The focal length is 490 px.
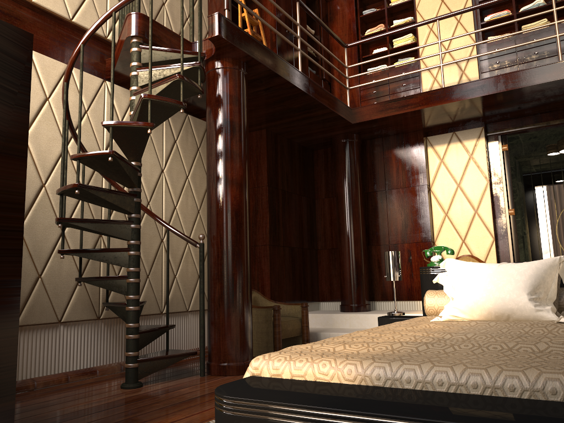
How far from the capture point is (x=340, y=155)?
212 inches

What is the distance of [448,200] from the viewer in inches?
204

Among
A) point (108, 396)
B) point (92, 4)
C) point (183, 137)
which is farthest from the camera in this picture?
point (183, 137)

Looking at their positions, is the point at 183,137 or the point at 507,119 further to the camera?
the point at 507,119

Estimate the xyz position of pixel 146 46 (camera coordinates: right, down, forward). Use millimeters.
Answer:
(-893, -1090, 3227)

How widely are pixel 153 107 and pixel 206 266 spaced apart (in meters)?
1.93

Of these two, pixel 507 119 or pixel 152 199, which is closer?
pixel 152 199

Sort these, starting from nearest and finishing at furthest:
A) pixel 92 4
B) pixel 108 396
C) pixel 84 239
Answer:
pixel 108 396, pixel 84 239, pixel 92 4

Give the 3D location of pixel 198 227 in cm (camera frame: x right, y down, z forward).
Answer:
(-75, 14, 441)

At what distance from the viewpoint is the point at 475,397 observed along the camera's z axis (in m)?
1.01

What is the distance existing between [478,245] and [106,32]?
3.95 m

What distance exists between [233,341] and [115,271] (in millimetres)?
1059

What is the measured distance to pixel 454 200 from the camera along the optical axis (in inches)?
202

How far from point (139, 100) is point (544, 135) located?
514 centimetres

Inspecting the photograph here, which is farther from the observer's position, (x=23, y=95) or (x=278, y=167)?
(x=278, y=167)

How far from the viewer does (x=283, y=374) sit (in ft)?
4.25

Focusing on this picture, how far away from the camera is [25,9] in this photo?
3285mm

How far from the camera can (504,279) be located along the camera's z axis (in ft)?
6.99

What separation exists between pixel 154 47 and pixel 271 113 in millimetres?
1625

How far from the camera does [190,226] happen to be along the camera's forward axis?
4318 millimetres

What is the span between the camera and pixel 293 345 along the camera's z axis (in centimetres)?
429

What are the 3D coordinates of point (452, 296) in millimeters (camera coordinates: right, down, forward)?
(792, 393, 2268)

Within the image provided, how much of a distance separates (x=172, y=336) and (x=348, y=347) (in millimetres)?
2885
